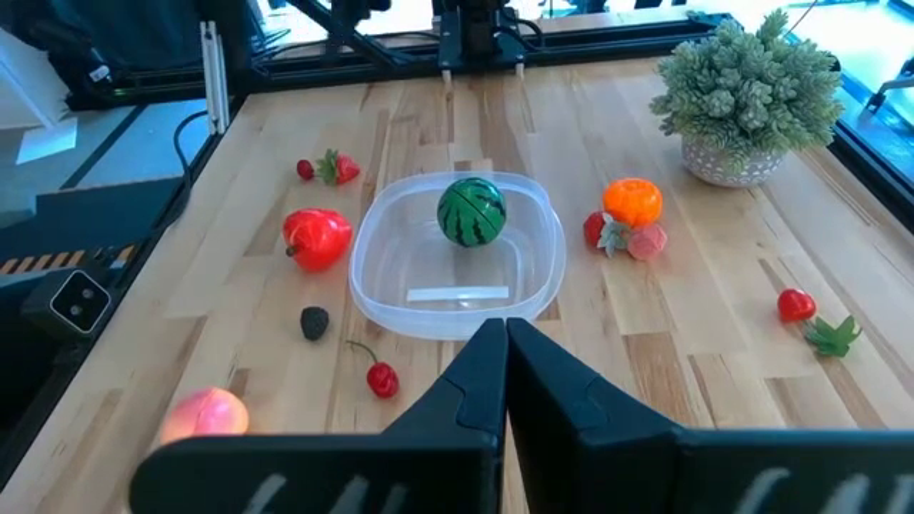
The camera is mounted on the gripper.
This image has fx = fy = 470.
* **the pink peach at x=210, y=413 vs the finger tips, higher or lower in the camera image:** Lower.
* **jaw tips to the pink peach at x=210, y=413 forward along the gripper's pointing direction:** 15.4 centimeters.
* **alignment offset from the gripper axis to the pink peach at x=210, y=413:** Left: 18.1 centimeters, then down: 14.8 centimeters.
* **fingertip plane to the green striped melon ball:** 28.4 centimeters.
